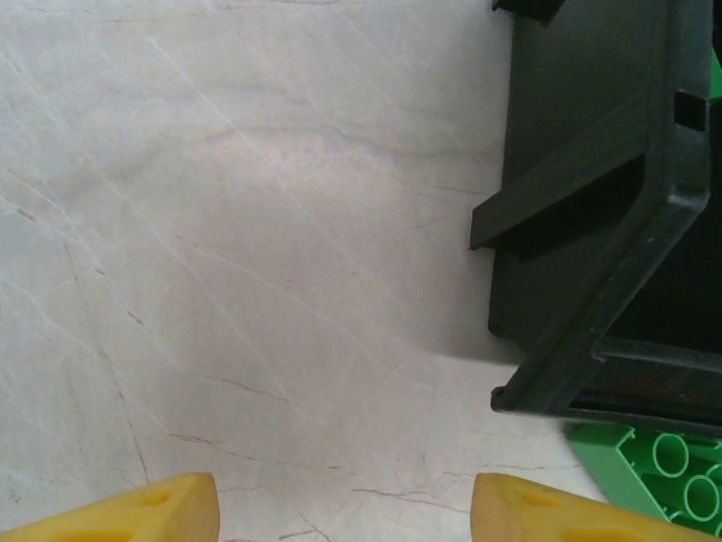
required TCP move to reach the black container @ (627, 295) (inches; count right and down and forward as positive) ... [2, -1, 1]
the green lego @ (678, 479) side relative to gripper (left/right) ... right
the green lego @ (678, 479) distance to camera (inches) ... 6
